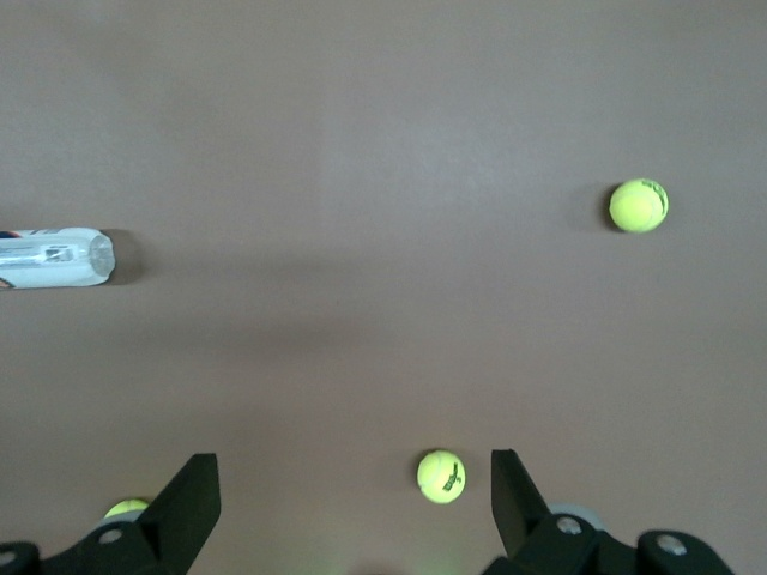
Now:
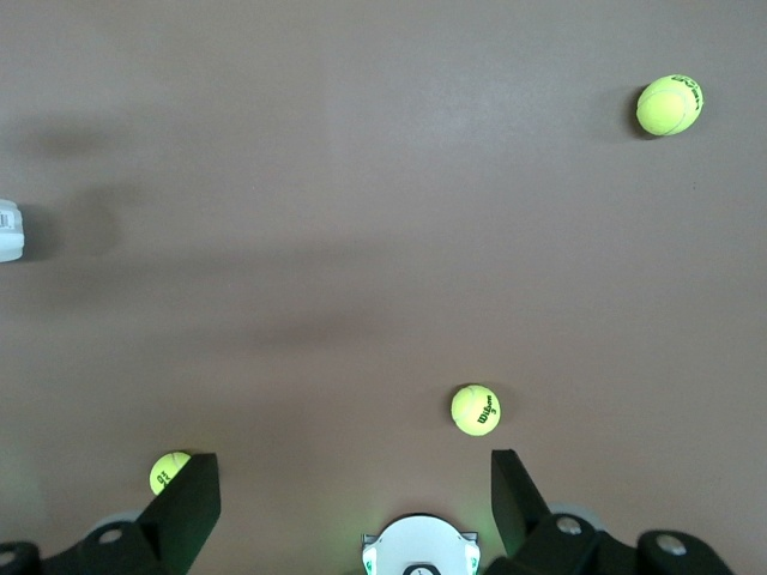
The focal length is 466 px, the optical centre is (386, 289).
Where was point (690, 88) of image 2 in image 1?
[658, 193]
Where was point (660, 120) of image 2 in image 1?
[631, 218]
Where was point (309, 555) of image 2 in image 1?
out of view
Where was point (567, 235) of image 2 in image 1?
[539, 313]
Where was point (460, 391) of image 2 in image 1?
[428, 455]
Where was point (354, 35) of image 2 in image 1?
[354, 110]
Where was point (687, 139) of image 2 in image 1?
[653, 237]
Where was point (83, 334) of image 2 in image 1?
[49, 371]
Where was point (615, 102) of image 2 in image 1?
[590, 196]
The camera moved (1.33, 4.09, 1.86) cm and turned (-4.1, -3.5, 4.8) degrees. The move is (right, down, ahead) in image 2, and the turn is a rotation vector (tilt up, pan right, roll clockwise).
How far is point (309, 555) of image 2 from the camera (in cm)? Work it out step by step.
Same point in image 1: out of view, so can't triangulate
Estimated depth ≈ 77.3 cm
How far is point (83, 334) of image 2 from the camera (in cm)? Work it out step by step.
Same point in image 1: (49, 371)
Lens distortion: small
With the camera's turn undone = (49, 371) rotated by (4.1, 3.5, -4.8) degrees = (100, 360)
Parallax in y = 360 - 334 = 26 px
Pixels from centre = 360 - 289 = 71 px
Depth = (focal length * move down - pixels from centre * move ahead) / parallax = (466 * 4.09 - 71 * 1.86) / 26 = (1905.94 - 132.06) / 26 = 1773.88 / 26 = 68.2 cm
